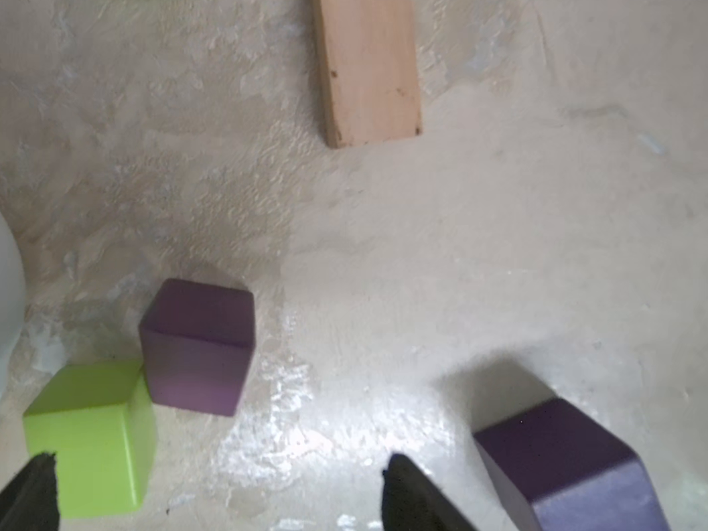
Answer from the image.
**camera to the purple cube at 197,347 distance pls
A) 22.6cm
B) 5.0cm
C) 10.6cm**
C) 10.6cm

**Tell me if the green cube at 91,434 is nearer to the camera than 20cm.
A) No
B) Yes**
B) Yes

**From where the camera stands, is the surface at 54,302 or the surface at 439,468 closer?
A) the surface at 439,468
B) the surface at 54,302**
B) the surface at 54,302

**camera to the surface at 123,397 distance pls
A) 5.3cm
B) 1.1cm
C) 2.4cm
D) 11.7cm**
D) 11.7cm

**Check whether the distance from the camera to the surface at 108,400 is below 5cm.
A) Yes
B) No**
B) No

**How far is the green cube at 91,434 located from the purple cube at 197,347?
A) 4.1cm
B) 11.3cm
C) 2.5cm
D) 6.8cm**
A) 4.1cm

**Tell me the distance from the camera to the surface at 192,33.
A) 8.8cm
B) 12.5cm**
B) 12.5cm

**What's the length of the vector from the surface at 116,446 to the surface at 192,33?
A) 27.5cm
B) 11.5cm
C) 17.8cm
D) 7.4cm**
B) 11.5cm

